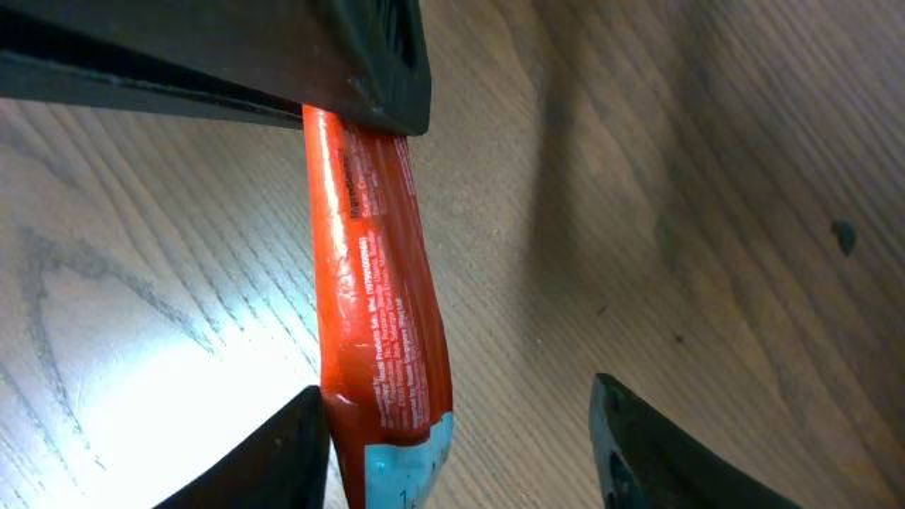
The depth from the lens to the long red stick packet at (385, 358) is 8.0 cm.
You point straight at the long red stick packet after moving 1.1 cm to the left and 2.1 cm up.
